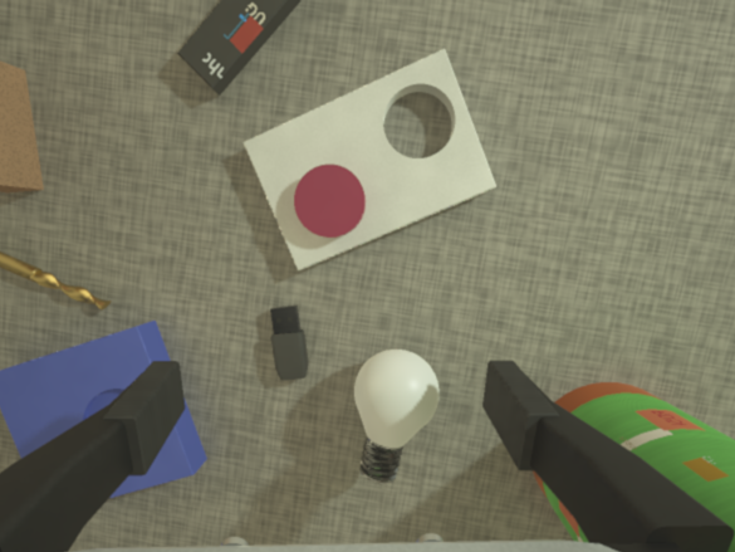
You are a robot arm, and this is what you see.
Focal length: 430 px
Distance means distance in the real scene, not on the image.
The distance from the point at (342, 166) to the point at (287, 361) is 3 inches.
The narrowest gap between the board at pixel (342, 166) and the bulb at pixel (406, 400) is 2 inches.
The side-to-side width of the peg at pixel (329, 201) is 1 inch.
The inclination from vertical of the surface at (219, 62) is 90 deg.
